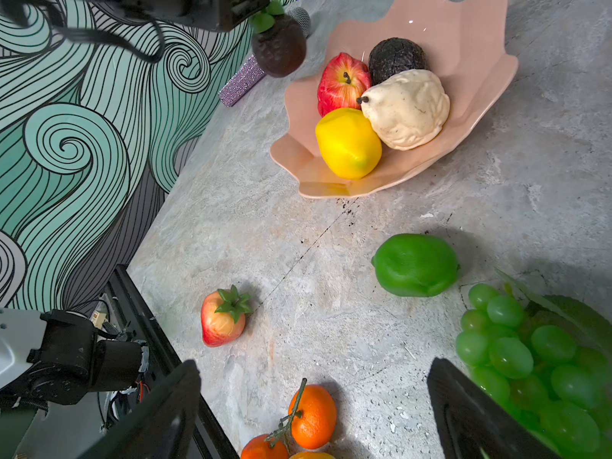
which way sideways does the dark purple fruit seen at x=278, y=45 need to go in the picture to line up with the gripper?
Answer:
right
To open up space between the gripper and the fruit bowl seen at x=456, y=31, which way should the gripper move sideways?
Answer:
left
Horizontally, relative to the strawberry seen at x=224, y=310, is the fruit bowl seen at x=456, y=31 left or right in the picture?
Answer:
right
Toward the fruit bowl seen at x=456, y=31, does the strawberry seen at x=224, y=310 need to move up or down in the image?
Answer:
up
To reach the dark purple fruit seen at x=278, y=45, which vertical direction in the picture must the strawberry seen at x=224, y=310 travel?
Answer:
up
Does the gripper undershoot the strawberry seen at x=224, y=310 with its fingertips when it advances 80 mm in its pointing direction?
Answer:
yes
